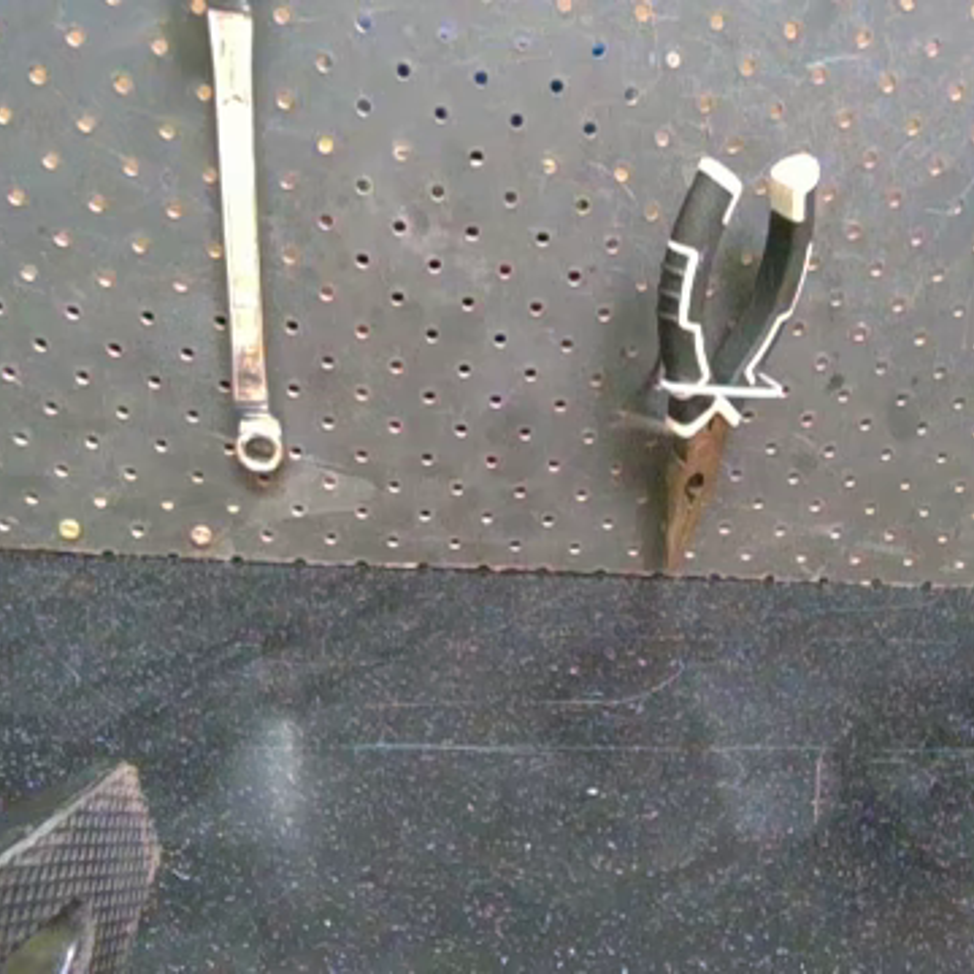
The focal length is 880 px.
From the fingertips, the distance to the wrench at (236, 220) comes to 27.3 cm.
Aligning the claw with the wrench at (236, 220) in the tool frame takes 12.7 cm to the left and 2.1 cm up.
